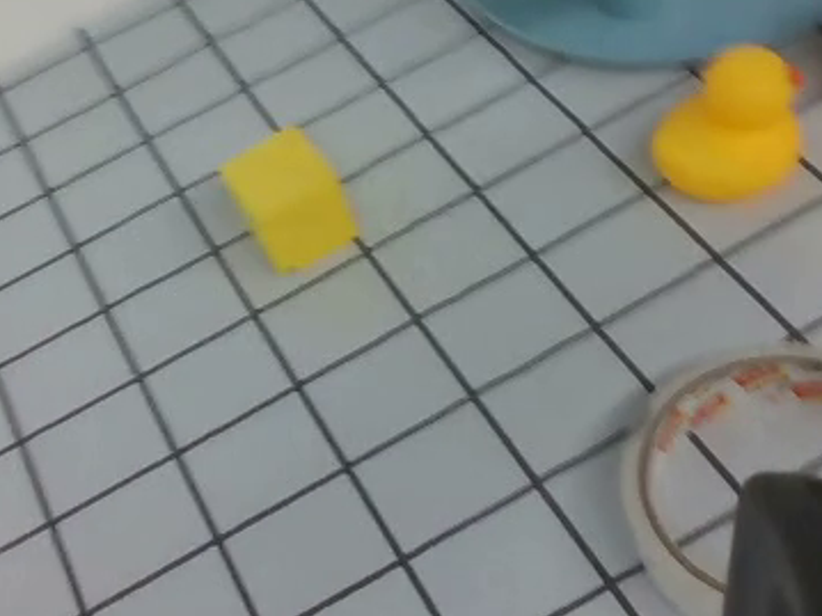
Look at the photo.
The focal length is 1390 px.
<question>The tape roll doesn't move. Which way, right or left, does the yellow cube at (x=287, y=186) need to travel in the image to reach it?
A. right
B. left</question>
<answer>A</answer>
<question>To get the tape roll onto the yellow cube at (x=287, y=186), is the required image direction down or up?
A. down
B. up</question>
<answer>B</answer>
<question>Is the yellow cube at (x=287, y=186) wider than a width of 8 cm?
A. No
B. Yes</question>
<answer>A</answer>
